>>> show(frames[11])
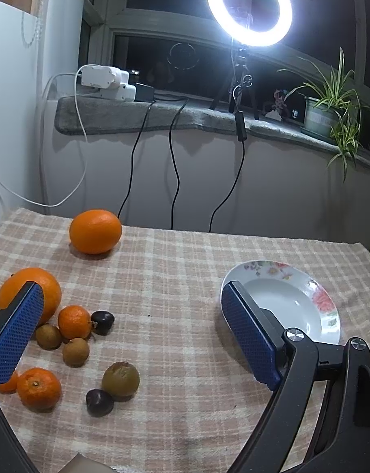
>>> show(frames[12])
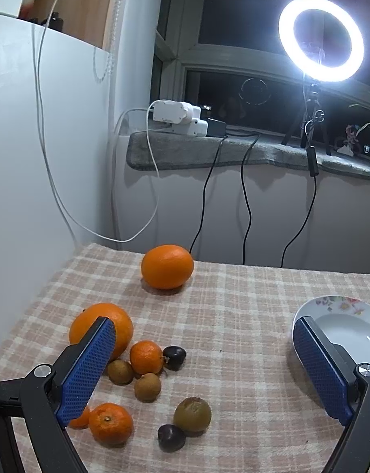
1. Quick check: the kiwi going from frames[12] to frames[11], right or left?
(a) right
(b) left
b
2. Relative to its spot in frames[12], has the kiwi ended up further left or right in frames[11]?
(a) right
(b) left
b
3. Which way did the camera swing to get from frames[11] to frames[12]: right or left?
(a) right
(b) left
b
